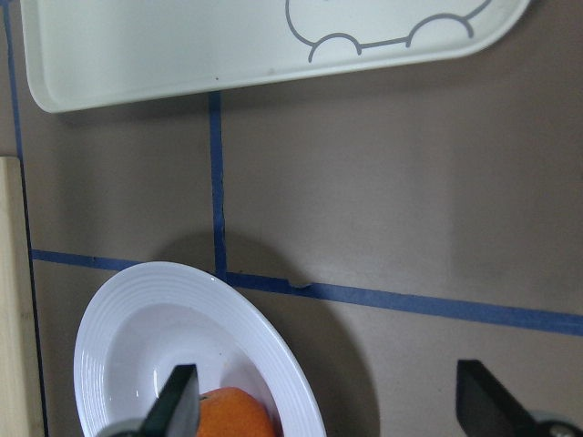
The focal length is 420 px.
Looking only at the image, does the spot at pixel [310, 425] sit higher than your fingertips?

No.

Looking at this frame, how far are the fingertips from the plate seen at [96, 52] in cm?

Approximately 30.0cm.

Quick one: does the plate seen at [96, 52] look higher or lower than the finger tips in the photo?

Higher.

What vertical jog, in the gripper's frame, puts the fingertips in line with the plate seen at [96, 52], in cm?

Up 17.2cm.

